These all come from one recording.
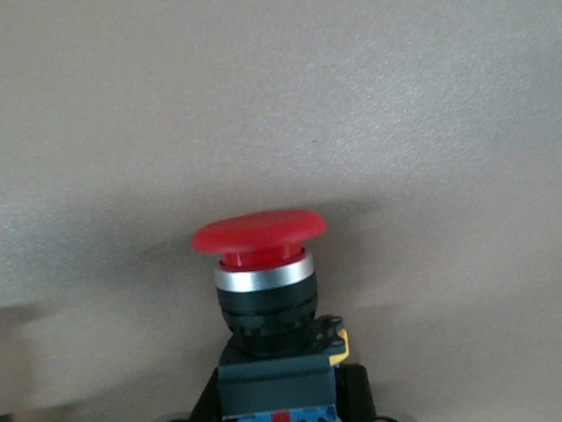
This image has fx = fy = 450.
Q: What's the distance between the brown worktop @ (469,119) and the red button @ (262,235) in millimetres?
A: 79 millimeters
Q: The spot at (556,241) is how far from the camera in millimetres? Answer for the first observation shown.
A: 148 millimeters
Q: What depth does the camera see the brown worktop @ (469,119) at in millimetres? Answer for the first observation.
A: 146 millimeters
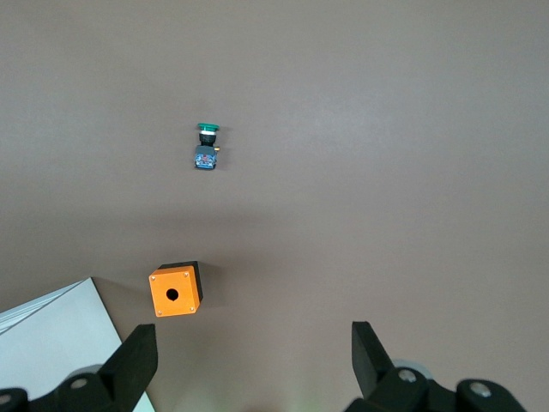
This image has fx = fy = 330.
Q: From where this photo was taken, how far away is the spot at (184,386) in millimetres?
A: 678 millimeters
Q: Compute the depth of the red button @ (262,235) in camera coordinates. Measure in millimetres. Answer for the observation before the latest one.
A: 130 millimeters
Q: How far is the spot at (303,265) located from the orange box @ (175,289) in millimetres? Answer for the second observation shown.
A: 238 millimeters
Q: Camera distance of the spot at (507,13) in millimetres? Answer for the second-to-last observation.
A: 143 millimeters
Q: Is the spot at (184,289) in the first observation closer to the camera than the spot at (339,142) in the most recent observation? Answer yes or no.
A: yes
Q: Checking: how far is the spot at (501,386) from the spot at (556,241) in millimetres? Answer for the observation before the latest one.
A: 55 millimeters
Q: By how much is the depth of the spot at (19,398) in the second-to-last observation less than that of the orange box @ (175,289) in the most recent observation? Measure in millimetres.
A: 416 millimeters
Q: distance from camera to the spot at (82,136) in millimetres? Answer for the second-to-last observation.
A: 155 millimeters
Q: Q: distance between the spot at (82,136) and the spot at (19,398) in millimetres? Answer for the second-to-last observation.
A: 94 millimeters
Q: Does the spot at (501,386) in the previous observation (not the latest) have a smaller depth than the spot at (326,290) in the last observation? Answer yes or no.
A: yes
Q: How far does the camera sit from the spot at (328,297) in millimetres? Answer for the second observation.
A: 648 millimeters
